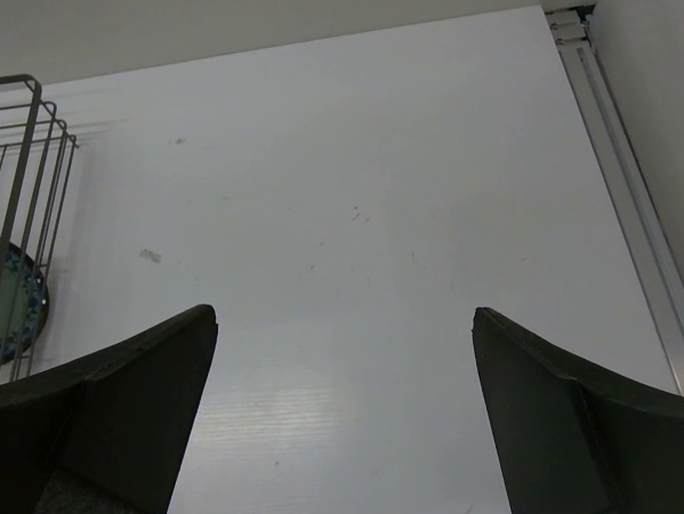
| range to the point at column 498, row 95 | 58 cm |
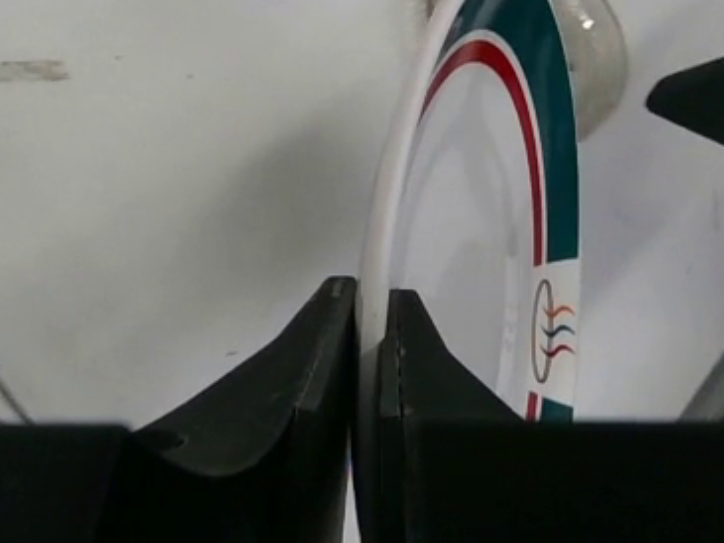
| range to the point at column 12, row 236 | 34 cm |
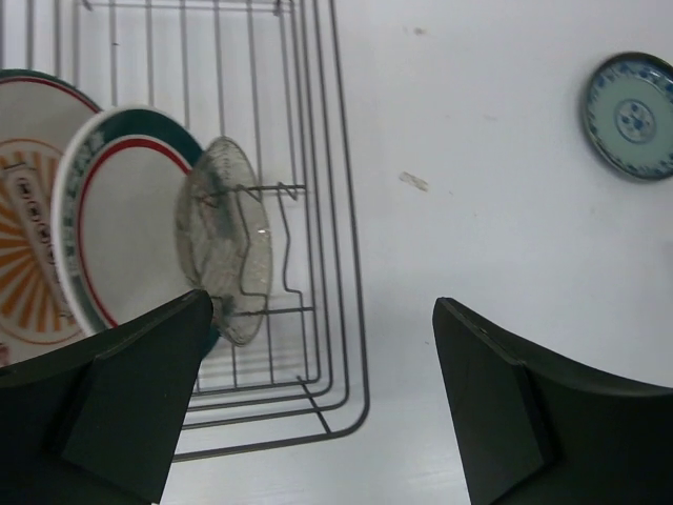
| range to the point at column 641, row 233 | 45 cm |
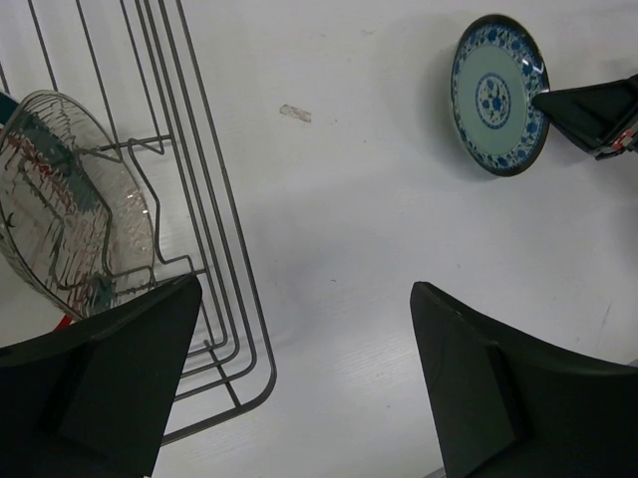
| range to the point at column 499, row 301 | 43 cm |
